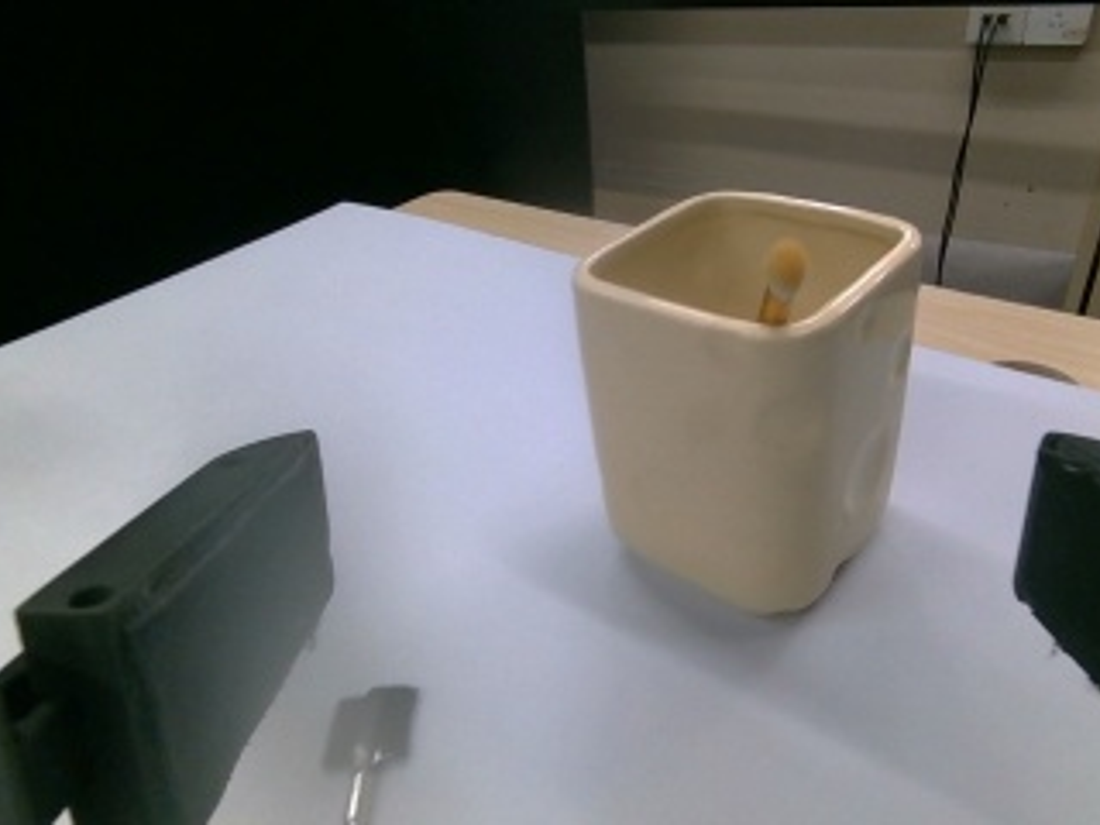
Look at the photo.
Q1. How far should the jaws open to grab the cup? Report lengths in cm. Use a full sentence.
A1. To grasp the cup, the gripper must open about 9.7 cm.

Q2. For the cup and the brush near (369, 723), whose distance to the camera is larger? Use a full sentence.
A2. Ranking the cup and the brush near (369, 723) by depth, the farther comes out as the brush.

